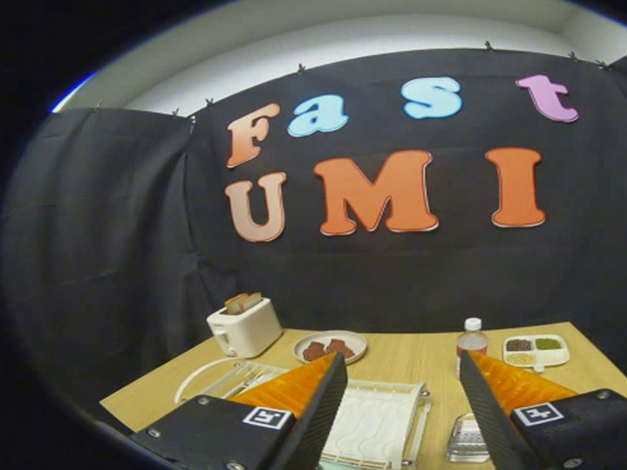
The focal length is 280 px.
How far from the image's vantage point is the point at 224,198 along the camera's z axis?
3.442 feet

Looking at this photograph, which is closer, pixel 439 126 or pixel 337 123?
pixel 439 126

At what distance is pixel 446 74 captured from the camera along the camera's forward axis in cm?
62.7

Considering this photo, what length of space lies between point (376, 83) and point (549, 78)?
539mm

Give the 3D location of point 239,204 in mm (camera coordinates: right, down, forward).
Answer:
(-277, -129, 1009)

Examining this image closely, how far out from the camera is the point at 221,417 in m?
0.073

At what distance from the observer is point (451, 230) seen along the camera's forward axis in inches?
26.68

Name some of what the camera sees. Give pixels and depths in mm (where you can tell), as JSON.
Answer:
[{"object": "wooden table", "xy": [403, 356], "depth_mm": 599}, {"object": "capped bottle", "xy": [472, 339], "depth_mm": 403}, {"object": "small clear basket", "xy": [467, 440]}, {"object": "white toaster", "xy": [245, 326], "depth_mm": 702}, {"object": "white divided tray", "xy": [534, 352], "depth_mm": 421}, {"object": "white dish rack", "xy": [377, 423], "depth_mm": 360}]

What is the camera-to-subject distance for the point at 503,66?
0.542 metres

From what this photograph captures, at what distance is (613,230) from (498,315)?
0.470 metres

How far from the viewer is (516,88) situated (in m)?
0.537

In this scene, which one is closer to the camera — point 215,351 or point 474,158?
point 474,158

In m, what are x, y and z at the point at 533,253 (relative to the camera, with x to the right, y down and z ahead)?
(0.576, 0.044, 0.572)

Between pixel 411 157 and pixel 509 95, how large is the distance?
0.374 m

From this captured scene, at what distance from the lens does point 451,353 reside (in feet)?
1.810

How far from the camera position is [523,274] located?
589 mm

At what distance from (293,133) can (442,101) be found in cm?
47.6
